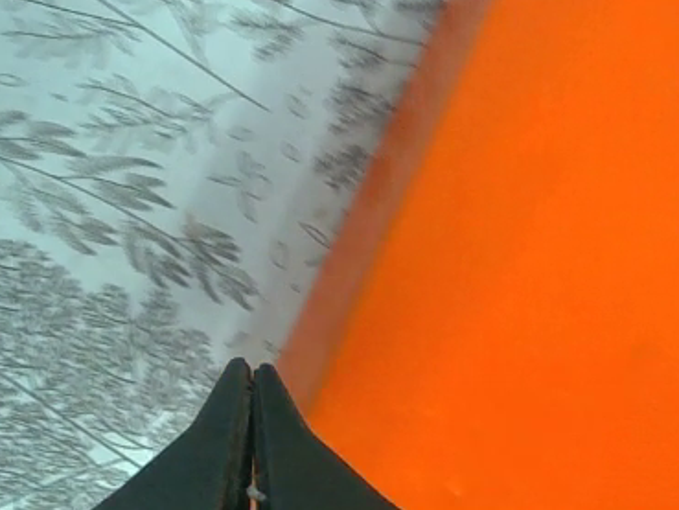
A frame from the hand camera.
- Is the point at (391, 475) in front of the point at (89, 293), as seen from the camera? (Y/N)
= Y
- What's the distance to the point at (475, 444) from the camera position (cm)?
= 19.9
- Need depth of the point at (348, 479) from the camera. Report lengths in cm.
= 9.3
